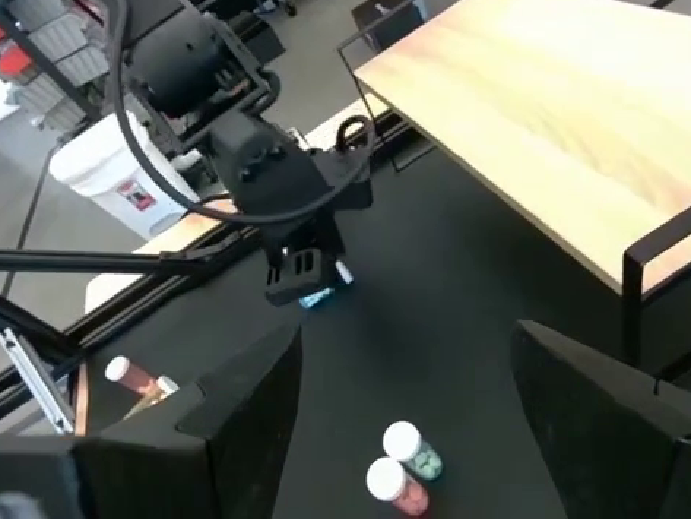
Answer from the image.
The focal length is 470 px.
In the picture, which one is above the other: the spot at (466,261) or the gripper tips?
the spot at (466,261)
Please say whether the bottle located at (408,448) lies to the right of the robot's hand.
yes
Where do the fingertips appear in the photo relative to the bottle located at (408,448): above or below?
above
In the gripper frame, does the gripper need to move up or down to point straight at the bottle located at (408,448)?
down
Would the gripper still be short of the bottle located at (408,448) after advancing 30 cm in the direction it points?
no
